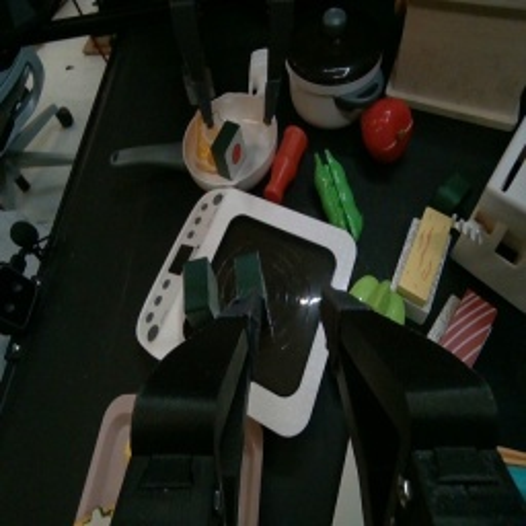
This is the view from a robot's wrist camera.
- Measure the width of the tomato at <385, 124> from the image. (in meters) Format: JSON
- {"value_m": 0.061}
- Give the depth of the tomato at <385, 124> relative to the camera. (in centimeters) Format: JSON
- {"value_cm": 39.1}
